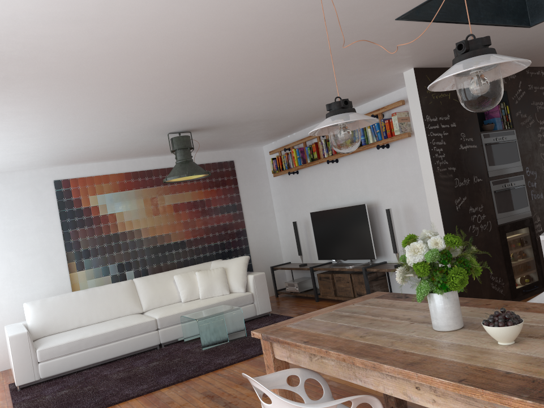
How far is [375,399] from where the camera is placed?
6.86ft

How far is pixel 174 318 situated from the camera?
19.8 ft

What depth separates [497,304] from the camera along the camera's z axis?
2.47 m

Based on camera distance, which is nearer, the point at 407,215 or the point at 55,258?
the point at 407,215

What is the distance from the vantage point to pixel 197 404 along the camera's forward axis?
154 inches

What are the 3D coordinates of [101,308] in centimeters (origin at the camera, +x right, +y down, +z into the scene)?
(-209, 128, 616)

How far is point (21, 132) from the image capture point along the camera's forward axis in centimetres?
464

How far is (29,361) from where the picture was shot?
5.22m

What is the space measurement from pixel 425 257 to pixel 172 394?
2935mm

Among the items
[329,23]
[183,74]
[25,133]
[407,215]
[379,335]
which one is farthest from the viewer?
[407,215]

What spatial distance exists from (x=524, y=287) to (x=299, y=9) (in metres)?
4.00

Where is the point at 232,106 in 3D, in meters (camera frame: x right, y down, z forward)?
(-0.40, -1.00, 5.10)

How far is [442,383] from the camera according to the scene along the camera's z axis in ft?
5.41

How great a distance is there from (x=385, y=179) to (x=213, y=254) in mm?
3087

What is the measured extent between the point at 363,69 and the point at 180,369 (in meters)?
3.33

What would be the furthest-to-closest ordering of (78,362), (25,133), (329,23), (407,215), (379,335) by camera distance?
1. (407,215)
2. (78,362)
3. (25,133)
4. (329,23)
5. (379,335)

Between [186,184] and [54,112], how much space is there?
3694mm

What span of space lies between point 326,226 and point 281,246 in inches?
66.5

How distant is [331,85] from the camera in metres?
4.98

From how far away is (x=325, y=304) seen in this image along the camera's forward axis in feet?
22.7

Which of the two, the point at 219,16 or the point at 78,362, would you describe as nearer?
the point at 219,16

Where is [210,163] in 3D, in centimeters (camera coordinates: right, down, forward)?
(-99, -65, 803)
